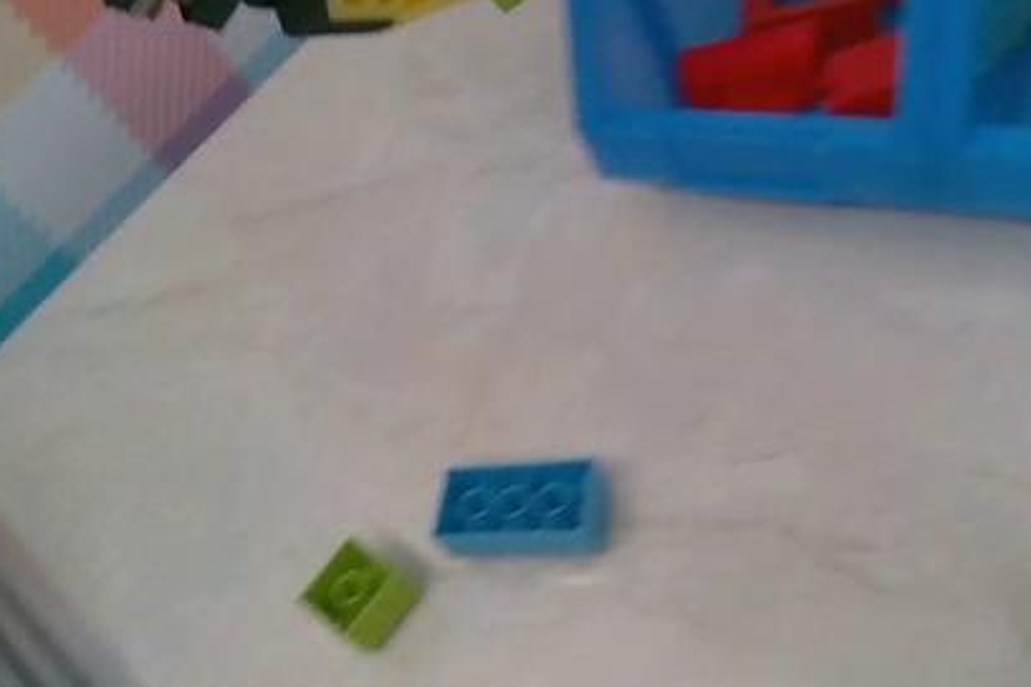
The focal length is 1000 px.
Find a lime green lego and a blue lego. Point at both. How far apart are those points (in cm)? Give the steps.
Lime green lego: pixel (362, 592), depth ≈ 38.1 cm
Blue lego: pixel (542, 508), depth ≈ 37.4 cm
Offset in the image plane ≈ 7.7 cm
Depth offset = 38.1 - 37.4 = 0.7 cm
Distance = √(offset in the image plane² + depth offset²) = √(7.7² + 0.7²) = 7.7 cm
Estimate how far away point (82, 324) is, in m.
0.579
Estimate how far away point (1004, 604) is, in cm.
31.7
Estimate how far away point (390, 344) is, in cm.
47.9
